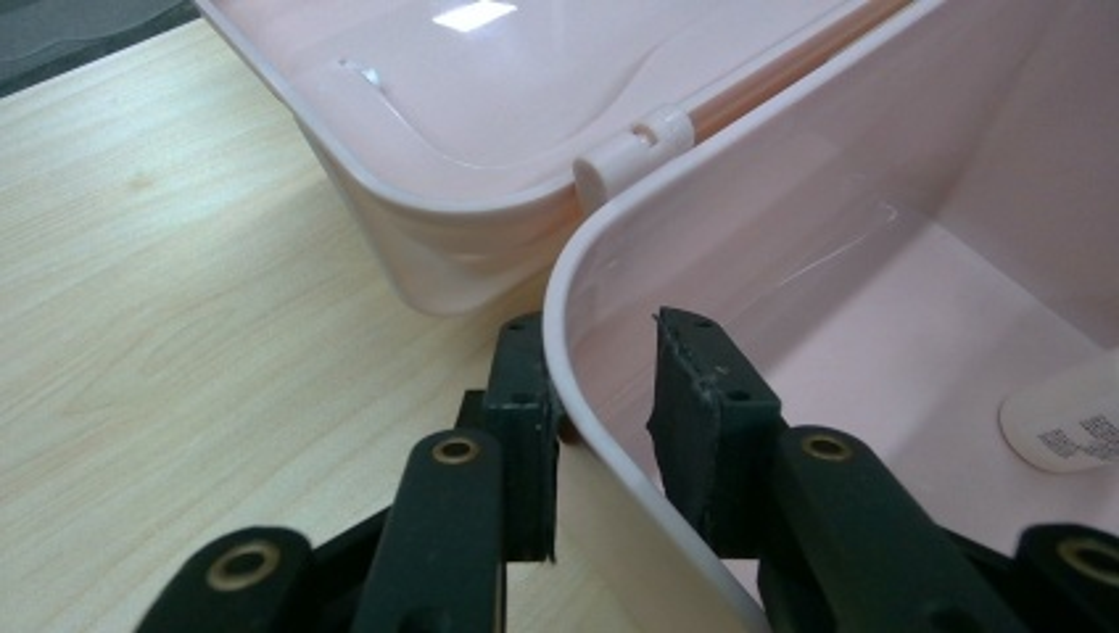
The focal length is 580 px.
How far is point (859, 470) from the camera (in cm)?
6.4
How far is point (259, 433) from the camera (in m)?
0.197
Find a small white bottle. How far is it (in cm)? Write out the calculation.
Pixel: (1059, 415)
Opposite edges: (1059, 375), (1059, 470)
Size in the image = 470 - 375 = 95 px
Physical size ~ 3.3 cm
Distance = focal length * physical size / size in the image = 580 * 3.3 / 95 = 20.1 cm
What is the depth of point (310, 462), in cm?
19.4
